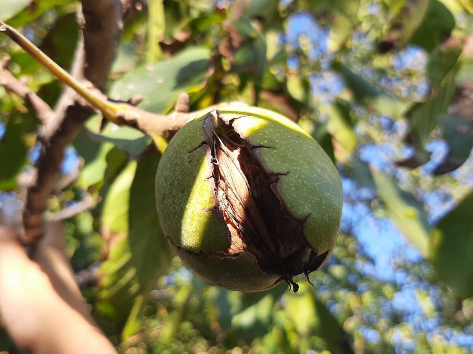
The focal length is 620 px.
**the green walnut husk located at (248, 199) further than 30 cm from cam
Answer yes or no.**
no

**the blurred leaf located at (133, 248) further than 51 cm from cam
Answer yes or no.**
no

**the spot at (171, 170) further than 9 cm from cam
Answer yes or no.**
yes

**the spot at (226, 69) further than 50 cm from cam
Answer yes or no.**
no

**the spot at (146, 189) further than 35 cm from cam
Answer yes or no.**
no

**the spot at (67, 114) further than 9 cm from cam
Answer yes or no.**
yes

